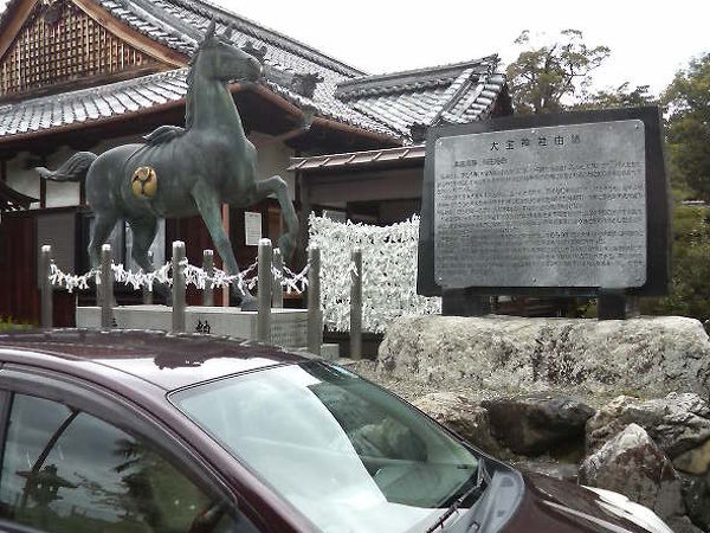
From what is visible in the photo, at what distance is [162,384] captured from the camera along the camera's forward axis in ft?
6.66

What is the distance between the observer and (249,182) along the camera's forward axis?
8197mm

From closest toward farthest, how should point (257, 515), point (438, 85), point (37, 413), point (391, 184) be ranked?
point (257, 515) < point (37, 413) < point (391, 184) < point (438, 85)

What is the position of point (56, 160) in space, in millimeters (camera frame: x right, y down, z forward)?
(-5308, -1882, 12509)

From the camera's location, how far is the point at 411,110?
14108mm

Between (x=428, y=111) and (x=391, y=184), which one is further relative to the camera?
(x=428, y=111)

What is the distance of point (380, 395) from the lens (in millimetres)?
2806

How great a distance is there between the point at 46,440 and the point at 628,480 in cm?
313

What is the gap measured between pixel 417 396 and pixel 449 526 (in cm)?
361

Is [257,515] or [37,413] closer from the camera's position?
[257,515]

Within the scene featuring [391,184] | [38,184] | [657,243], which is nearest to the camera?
[657,243]

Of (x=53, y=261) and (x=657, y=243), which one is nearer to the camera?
(x=657, y=243)

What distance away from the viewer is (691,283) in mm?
9962

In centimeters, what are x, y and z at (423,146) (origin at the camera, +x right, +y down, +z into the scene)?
(98, -174, 1024)

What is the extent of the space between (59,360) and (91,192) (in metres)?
7.66

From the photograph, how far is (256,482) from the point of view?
1786 millimetres

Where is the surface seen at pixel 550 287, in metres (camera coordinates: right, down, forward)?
(1.63, 0.17, 5.90)

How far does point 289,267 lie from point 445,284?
4.76 meters

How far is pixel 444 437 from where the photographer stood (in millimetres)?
2750

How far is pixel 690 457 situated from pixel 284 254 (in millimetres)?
5132

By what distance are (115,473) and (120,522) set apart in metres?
0.13

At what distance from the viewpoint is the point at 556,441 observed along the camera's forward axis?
4.84 meters

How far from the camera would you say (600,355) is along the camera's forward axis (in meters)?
5.45
